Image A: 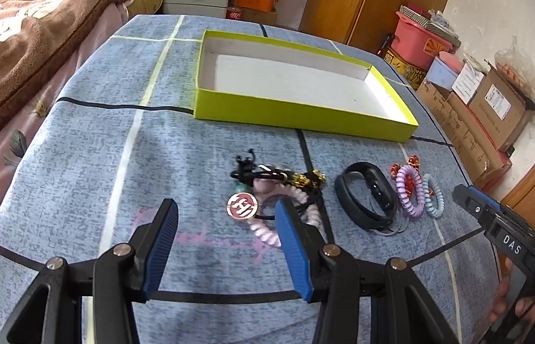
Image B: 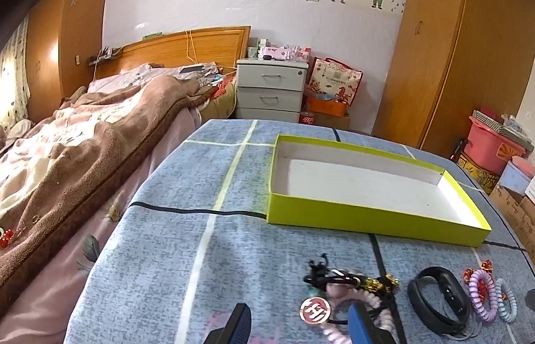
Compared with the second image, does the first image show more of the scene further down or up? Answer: down
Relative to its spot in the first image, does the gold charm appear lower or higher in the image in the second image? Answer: lower
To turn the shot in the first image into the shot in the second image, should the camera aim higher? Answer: yes
